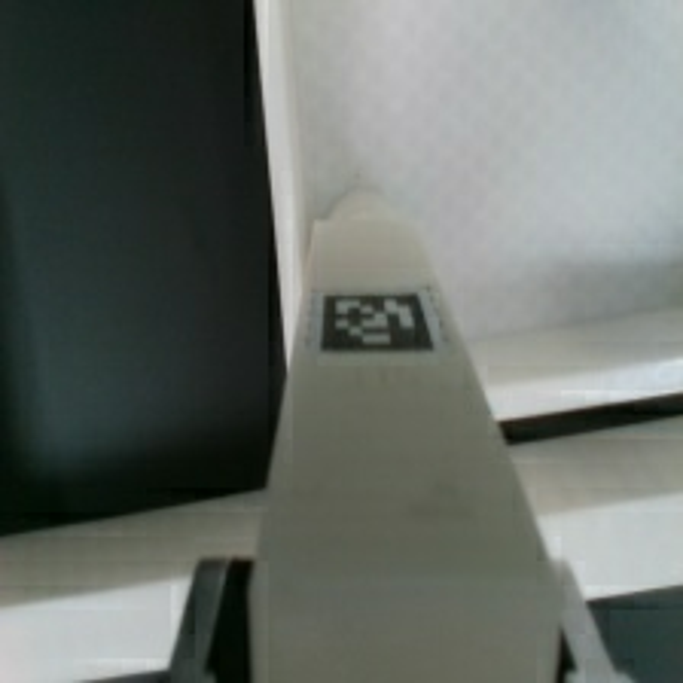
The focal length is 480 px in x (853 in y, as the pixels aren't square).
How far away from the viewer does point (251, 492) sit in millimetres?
190

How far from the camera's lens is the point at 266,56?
151 mm

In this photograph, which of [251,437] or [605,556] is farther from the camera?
[251,437]

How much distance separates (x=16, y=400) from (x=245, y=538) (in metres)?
0.09

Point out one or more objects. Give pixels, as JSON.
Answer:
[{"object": "leg", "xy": [379, 458]}]

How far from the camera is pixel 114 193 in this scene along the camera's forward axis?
0.558 feet

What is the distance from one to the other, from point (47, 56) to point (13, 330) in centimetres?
5.9

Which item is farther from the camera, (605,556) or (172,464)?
(172,464)

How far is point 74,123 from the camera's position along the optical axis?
166 mm

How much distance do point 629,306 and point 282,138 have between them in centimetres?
12.8

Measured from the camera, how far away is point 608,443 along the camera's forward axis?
7.04 inches

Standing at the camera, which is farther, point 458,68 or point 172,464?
point 172,464

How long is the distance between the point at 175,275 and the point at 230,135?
36 millimetres

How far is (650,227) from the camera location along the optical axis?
17.0 cm

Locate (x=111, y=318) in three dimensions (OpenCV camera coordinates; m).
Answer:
(-0.087, -0.004, 0.178)

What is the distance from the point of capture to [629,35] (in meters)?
0.16

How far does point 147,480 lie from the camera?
0.19 metres

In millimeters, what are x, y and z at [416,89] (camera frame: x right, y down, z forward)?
(23, -47, 162)
